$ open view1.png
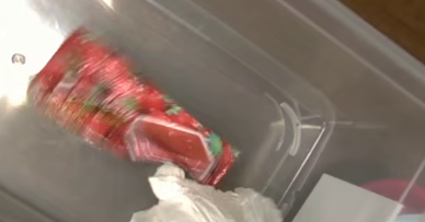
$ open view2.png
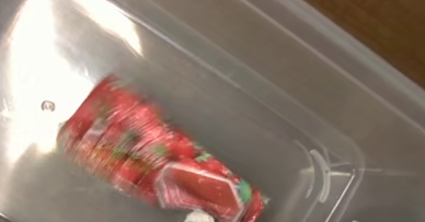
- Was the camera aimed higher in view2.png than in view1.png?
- yes
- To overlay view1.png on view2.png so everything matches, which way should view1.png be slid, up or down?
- down
